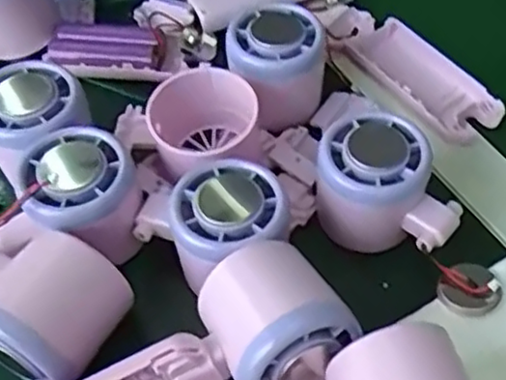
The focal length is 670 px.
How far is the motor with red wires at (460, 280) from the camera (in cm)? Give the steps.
Edge pixels: (427, 254), (499, 301)
Real span ≈ 4.2 cm
Apparent span = √((499 − 427)² + (301 − 254)²) = 86 px
Depth = focal length × real span ÷ apparent span = 670 × 4.2 ÷ 86 = 32.7 cm
